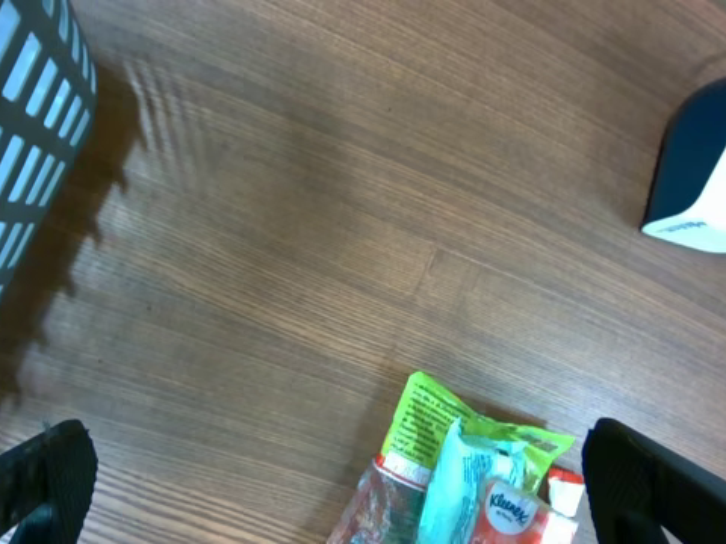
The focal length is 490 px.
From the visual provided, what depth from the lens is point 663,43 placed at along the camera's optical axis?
40.3 centimetres

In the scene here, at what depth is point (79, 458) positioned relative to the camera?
89 millimetres

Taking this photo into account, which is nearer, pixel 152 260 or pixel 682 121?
pixel 152 260

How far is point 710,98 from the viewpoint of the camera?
360mm

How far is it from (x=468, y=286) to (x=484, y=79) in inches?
6.06

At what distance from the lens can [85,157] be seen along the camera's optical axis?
0.303 m

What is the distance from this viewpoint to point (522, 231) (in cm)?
37.7

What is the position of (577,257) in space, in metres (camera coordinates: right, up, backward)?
(0.166, 0.011, -0.388)

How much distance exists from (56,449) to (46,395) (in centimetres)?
27.0

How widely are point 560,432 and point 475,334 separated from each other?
0.107 meters

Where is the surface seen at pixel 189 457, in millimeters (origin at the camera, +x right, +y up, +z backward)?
(-117, -124, -323)

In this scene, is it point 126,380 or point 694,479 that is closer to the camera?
point 694,479

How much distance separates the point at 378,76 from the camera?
1.141ft

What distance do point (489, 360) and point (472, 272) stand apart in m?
0.067

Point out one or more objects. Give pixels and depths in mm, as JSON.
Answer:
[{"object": "green packet", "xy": [425, 413], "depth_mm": 338}]

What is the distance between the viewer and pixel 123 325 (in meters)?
0.311

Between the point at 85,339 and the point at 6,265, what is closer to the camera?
the point at 6,265

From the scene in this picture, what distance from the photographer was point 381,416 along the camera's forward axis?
0.354 meters
